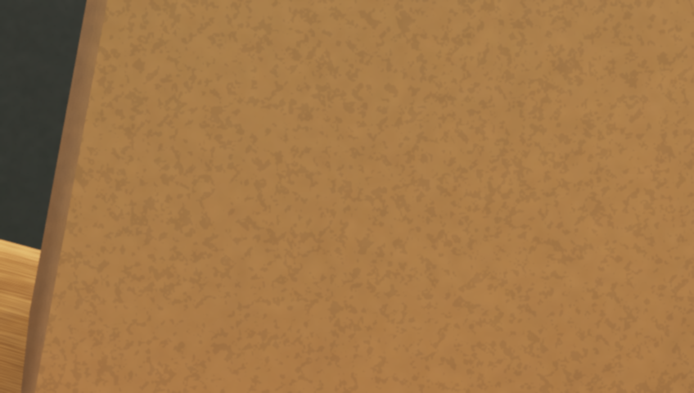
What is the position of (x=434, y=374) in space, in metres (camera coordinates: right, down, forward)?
(0.026, 0.052, 0.595)

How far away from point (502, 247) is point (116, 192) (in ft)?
0.371

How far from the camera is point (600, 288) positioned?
0.598 meters

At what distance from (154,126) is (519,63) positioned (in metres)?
0.106

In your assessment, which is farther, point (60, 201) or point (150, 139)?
point (60, 201)

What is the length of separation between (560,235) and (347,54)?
83 mm

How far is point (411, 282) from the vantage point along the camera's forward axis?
1.936ft

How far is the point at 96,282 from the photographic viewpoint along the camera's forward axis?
578mm

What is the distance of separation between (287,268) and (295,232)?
11 millimetres

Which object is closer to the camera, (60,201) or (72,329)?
(72,329)

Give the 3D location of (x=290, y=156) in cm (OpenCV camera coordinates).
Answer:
(-1.6, -1.1, 58.0)

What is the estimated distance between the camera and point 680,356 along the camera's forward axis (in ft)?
1.982

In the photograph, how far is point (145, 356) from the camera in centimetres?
58.3

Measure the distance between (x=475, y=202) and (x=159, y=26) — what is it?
105 mm

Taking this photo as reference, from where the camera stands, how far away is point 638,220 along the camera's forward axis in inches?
23.48

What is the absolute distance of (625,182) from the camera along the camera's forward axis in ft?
1.949

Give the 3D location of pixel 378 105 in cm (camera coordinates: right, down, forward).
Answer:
(0.9, -2.6, 58.1)

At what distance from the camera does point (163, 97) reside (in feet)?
1.879

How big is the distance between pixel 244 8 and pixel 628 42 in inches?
4.40

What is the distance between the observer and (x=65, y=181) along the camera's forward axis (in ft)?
2.276
